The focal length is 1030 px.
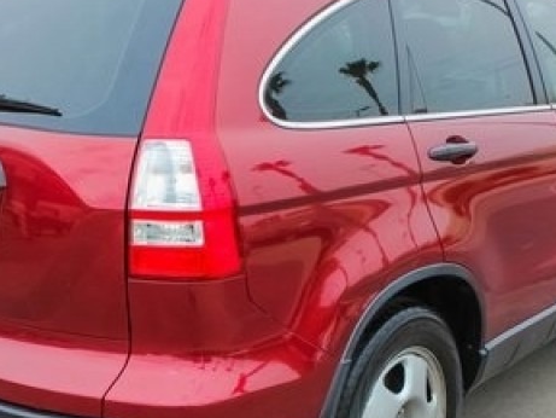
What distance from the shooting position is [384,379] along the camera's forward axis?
3.07 m

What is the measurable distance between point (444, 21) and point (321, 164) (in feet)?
3.37

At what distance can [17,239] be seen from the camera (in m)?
2.61

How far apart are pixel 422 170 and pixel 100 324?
43.8 inches

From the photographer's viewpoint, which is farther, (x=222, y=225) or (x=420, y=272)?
(x=420, y=272)

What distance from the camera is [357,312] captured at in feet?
9.24

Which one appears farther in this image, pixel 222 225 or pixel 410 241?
pixel 410 241

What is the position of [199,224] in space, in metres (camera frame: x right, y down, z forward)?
(-0.19, 0.04, 2.45)

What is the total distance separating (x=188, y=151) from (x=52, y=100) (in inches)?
18.4

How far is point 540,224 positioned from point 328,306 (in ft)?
4.32

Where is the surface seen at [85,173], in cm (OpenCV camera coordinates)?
(-48, -9, 251)

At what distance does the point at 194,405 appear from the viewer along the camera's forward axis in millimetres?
2449

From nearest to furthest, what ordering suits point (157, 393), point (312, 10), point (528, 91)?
point (157, 393), point (312, 10), point (528, 91)

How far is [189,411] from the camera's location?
245cm

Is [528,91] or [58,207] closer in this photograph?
[58,207]

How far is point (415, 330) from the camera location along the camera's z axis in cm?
308

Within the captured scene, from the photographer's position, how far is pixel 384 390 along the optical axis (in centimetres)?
305

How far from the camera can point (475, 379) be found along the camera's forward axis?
3.57 meters

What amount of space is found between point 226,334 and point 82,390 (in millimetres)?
378

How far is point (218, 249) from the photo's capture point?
8.11 feet

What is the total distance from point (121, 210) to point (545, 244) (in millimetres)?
1917

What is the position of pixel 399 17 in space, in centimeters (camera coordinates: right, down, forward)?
(38, -60, 329)

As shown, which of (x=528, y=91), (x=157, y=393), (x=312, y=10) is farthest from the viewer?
(x=528, y=91)
